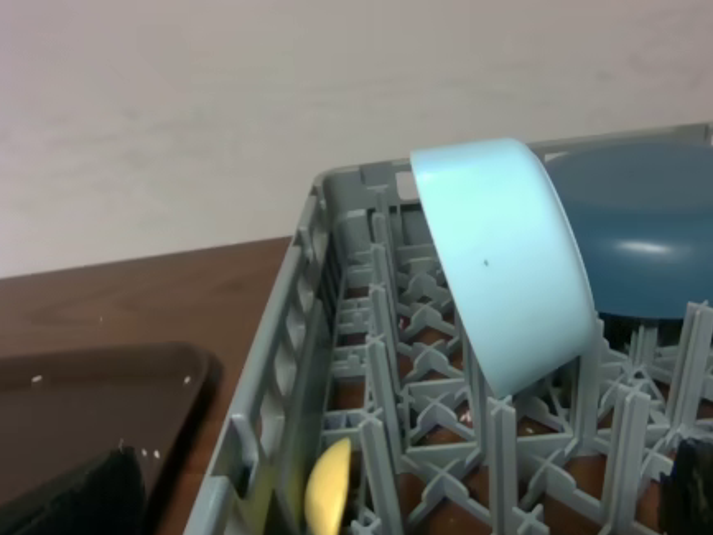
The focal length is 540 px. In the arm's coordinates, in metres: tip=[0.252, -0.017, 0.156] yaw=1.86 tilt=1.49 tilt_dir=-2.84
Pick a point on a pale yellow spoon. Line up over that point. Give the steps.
Pale yellow spoon: at (328, 479)
Where the gripper would land: below the picture
Offset right in the picture ~ -0.052 m
Offset up in the picture ~ 0.114 m
Picture right, in the arm's axes = (cos(yaw), sin(yaw)) = (cos(1.86), sin(1.86)) = (-0.285, 0.958)
Picture up, in the arm's axes = (-sin(yaw), cos(yaw)) = (-0.958, -0.285)
Move = offset right * picture right + offset up * picture up = -0.052 * (-0.285, 0.958) + 0.114 * (-0.958, -0.285) = (-0.094, -0.082) m
Goal = tip + move = (0.252, -0.017) + (-0.094, -0.082) = (0.158, -0.099) m
Length of the move = sqrt((-0.094)**2 + (-0.082)**2) = 0.125 m
Already lined up (within 0.02 m)? 0.125 >= 0.02, so no
